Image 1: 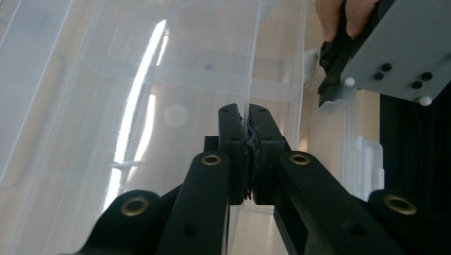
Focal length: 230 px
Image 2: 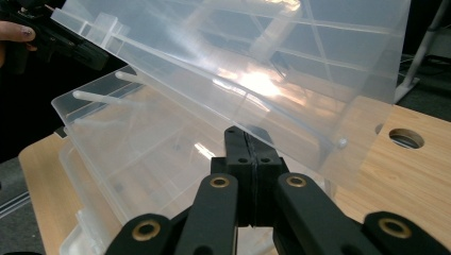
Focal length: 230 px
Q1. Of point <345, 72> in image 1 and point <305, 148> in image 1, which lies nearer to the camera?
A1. Point <345, 72> in image 1.

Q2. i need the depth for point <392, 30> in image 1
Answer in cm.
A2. 11.9cm.

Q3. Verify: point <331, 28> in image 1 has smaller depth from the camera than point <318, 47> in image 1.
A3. Yes.

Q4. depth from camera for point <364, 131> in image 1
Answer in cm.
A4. 29.6cm.

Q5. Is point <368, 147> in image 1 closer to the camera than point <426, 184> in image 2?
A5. Yes.

